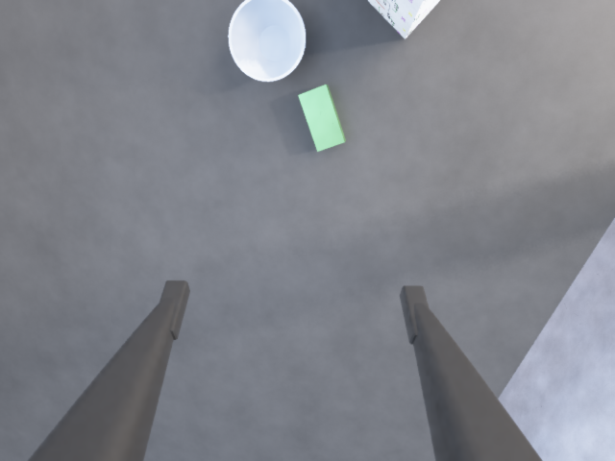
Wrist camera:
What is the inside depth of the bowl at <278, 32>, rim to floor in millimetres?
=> 34mm
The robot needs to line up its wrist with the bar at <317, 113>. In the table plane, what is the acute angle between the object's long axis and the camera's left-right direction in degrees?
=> 70 degrees
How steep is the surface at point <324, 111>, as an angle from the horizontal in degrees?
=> 0 degrees
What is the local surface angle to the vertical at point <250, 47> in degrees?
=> 39 degrees
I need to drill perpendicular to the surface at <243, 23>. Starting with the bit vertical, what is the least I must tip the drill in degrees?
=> 62 degrees
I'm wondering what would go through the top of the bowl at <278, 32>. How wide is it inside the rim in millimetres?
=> 75mm
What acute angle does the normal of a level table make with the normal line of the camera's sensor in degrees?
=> 21 degrees
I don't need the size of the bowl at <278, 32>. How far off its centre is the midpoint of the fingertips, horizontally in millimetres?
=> 152mm
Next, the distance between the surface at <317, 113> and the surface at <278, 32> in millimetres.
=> 96mm
